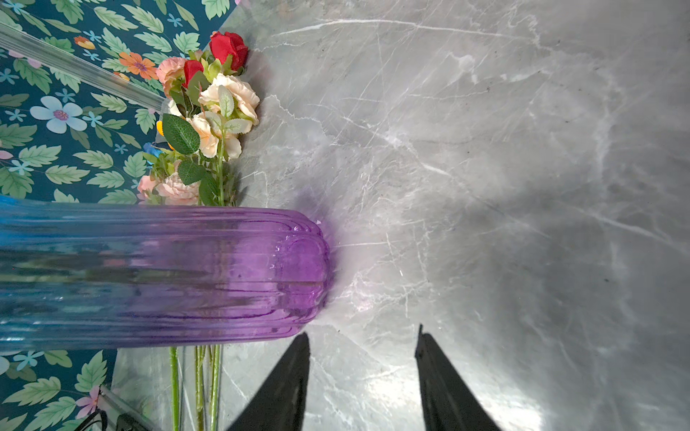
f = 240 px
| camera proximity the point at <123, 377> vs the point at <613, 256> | The point at <613, 256> |
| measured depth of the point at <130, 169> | 0.70 m |
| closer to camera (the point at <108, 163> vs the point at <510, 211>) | The point at <510, 211> |
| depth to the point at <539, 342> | 0.13 m |
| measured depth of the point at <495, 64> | 0.17 m |
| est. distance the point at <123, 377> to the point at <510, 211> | 0.75 m |
